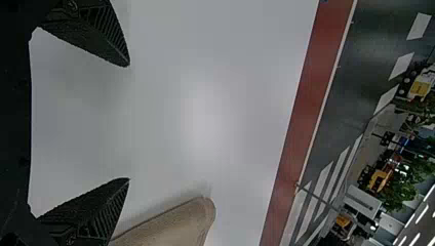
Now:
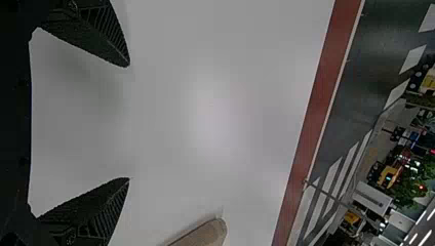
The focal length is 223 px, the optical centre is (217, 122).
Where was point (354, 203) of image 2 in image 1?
[345, 206]
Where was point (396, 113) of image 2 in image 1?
[386, 118]
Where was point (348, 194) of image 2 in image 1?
[339, 198]
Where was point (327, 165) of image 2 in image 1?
[319, 169]
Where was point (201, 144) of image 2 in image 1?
[180, 152]
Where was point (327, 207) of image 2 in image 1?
[319, 211]
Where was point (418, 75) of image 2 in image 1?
[406, 81]
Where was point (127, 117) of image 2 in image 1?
[100, 127]
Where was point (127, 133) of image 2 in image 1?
[100, 143]
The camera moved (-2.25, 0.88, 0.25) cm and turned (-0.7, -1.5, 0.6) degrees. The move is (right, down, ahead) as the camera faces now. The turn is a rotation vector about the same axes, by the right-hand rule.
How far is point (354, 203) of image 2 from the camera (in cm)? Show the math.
Same point in image 1: (345, 206)
Lens distortion: small
Without the rotation = (345, 206) rotated by (0.7, 1.5, -0.6) degrees = (353, 203)
Shift in x = 353 − 354 = -1 px, too small to triangulate
Depth ≈ 675.8 cm
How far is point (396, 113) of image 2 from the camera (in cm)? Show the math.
Same point in image 1: (386, 118)
Lens distortion: small
Without the rotation = (386, 118) rotated by (0.7, 1.5, -0.6) degrees = (395, 113)
Shift in x = 395 − 396 = -1 px, too small to triangulate
Depth ≈ 652.7 cm
